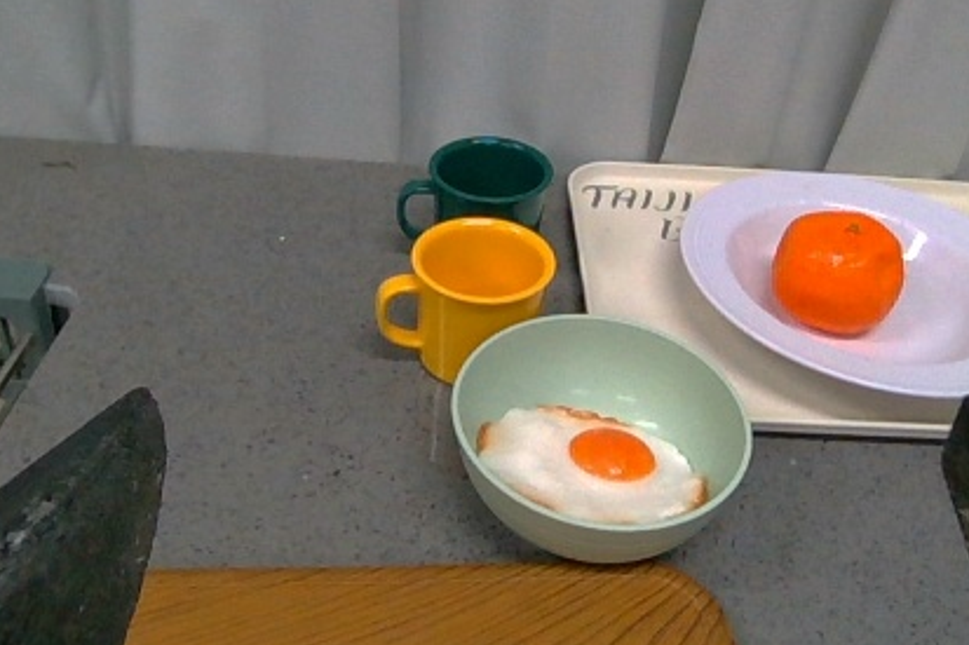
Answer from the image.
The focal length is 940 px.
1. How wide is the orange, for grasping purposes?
About 0.074 metres.
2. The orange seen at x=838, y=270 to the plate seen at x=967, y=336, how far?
About 0.112 metres.
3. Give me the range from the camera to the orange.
About 0.538 metres.
